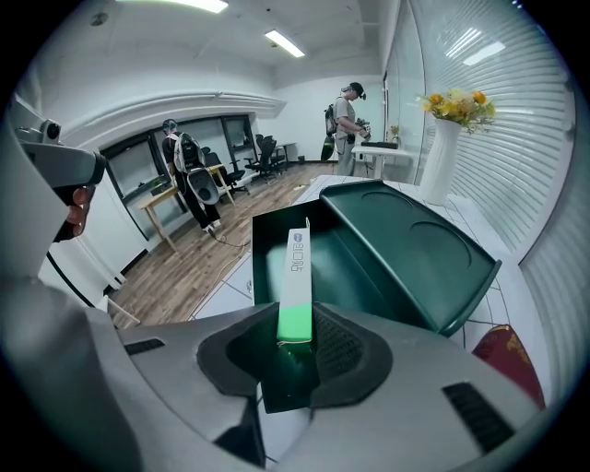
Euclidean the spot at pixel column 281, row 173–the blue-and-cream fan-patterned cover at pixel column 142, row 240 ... Not in the image.
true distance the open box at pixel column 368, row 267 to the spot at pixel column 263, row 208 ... 208 cm.
